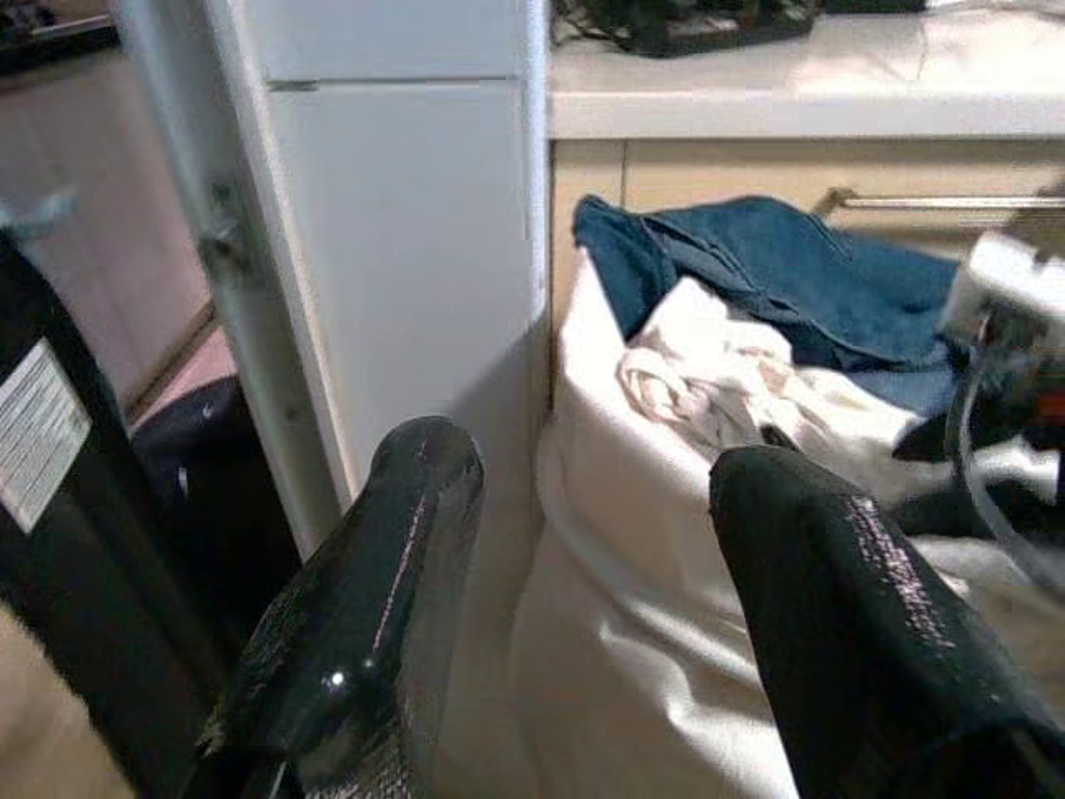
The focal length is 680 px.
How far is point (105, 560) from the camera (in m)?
0.286
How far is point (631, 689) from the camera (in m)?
0.299
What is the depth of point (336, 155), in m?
0.329
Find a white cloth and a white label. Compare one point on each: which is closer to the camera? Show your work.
White cloth: at (716, 377), depth ≈ 36.0 cm
White label: at (37, 433), depth ≈ 25.0 cm
Compare the depths: 25.0 < 36.0
Closer to the camera: white label
